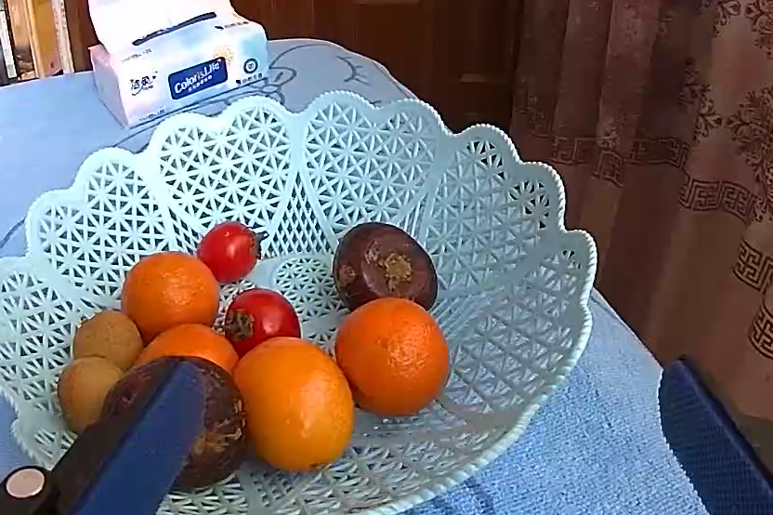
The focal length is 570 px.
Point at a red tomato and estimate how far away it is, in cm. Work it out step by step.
Pixel: (229, 249)
Endpoints: (211, 229), (248, 272)
Size in the image = sqrt((248 - 211)^2 + (272 - 229)^2) = 57 px
Real size: about 2.4 cm
Depth = focal length * real size / size in the image = 570 * 2.4 / 57 = 24.0 cm
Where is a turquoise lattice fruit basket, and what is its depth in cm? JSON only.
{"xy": [311, 174], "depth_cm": 27.5}
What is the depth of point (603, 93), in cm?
77.8
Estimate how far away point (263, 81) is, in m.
0.437
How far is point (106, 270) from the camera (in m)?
0.214
